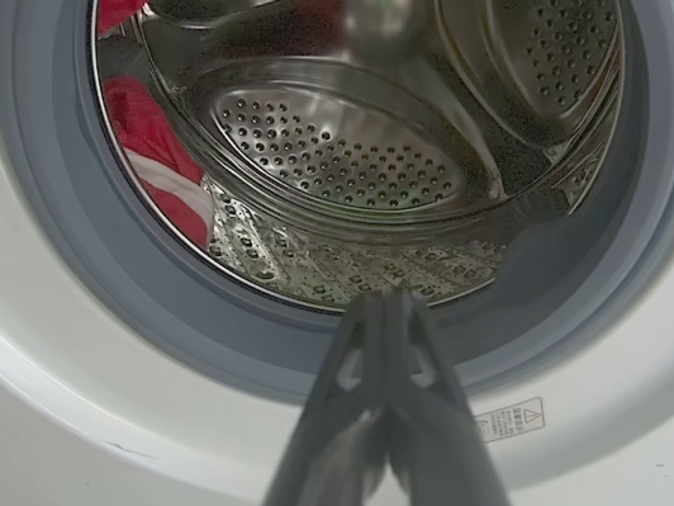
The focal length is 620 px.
distance from camera to the spot at (x=227, y=94) in metres? Roughly is fine. Format: JSON Answer: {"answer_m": 0.71}
The spot at (x=227, y=94) is how far from the spot at (x=72, y=284) in metres? Roughly is fine. Format: JSON Answer: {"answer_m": 0.38}
From the camera's viewpoint, is the spot at (x=72, y=284) closer in than the spot at (x=646, y=216)? Format: JSON Answer: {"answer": false}
Can you tell how far the spot at (x=146, y=408) is from the camera in metres? Roughly is fine. Format: JSON Answer: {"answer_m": 0.42}
is the spot at (x=212, y=343) further away than 0.27 meters from cam
Format: JSON Answer: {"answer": true}
Roughly how far is the spot at (x=663, y=322) from the spot at (x=625, y=408) in the actual scene in metres? Roughly is fine. Format: JSON Answer: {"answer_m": 0.06}
